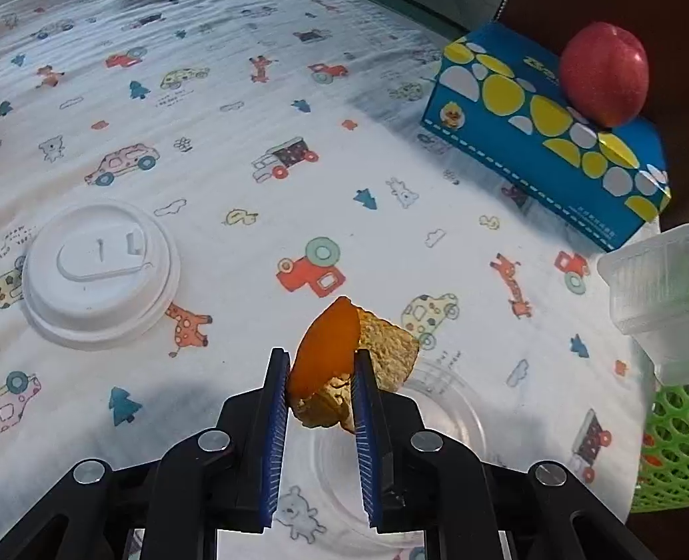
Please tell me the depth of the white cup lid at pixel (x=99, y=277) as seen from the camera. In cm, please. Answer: Roughly 18.1 cm.
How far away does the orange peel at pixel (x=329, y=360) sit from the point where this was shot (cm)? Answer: I'd estimate 12.9 cm.
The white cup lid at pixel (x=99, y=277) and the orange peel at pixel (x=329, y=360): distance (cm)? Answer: Straight line: 13.2 cm.
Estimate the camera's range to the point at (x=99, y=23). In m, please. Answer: Looks like 0.340 m.
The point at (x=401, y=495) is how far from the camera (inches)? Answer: I'd say 2.8 in.
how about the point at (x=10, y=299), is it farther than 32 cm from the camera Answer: No.
